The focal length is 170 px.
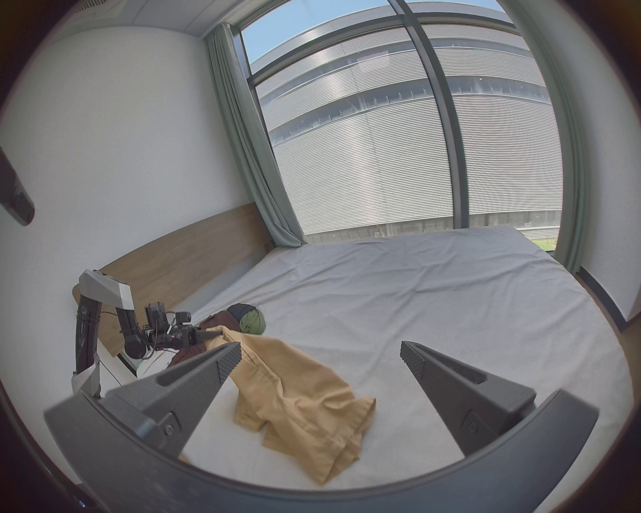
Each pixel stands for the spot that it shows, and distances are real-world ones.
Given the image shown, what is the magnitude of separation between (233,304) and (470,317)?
96.7cm

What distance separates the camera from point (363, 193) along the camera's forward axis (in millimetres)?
1269

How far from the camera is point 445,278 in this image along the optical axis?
611 mm

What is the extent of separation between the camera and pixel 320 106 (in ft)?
3.487

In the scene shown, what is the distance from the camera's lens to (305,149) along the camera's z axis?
4.105 feet

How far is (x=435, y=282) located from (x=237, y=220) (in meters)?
1.390

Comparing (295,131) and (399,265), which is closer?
(399,265)

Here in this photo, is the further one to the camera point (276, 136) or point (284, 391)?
point (276, 136)

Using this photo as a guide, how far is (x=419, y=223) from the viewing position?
121.6 cm

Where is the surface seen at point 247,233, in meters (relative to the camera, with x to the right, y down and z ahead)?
(-0.610, -0.194, 1.383)

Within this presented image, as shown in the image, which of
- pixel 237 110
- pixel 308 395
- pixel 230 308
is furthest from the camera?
pixel 237 110

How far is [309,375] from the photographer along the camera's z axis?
349 mm

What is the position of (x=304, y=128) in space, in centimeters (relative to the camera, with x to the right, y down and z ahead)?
(-12.1, -101.5, 117.5)

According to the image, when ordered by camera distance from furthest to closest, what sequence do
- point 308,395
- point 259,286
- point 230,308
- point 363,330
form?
point 259,286
point 230,308
point 363,330
point 308,395

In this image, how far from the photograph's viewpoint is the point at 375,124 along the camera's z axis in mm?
1017

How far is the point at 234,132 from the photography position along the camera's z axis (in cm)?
118.2

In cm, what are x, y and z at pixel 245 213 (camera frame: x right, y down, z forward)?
(-63.4, -37.0, 139.3)

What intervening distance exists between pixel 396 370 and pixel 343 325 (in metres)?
0.237

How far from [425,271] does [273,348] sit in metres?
0.685

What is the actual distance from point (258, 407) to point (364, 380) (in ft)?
0.873

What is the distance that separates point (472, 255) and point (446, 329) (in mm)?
508

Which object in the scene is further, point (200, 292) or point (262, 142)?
point (262, 142)

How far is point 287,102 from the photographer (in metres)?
1.111
